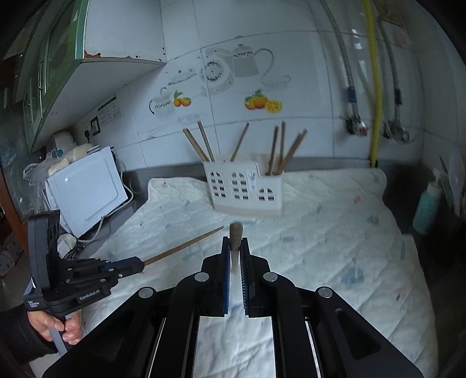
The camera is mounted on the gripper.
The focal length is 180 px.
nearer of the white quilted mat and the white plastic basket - The white quilted mat
